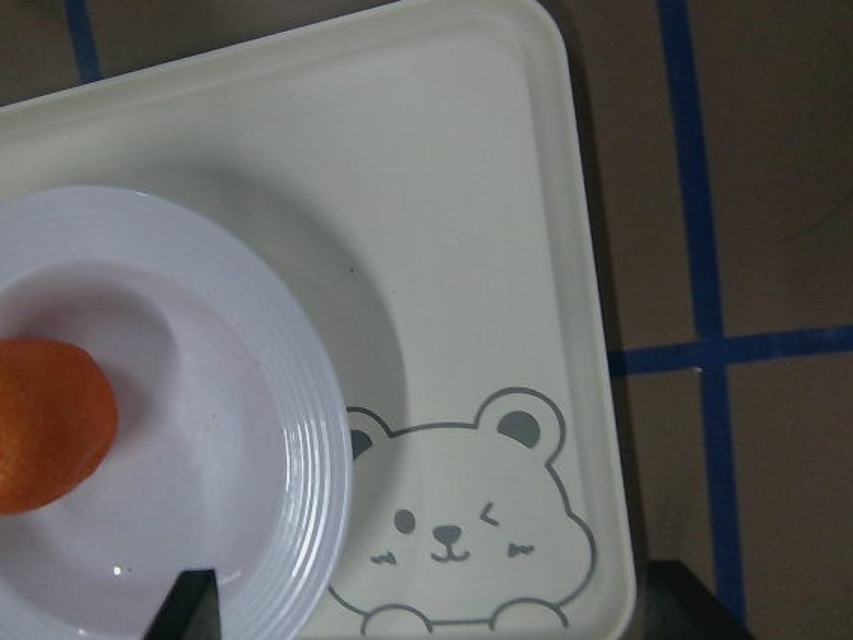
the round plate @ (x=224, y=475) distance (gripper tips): 17 cm
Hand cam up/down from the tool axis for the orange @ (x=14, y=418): Up
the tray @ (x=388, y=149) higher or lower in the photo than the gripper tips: Higher
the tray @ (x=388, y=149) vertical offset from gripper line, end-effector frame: Up by 12 cm
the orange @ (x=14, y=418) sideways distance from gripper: Left by 14 cm
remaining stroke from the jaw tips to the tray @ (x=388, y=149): 13 cm
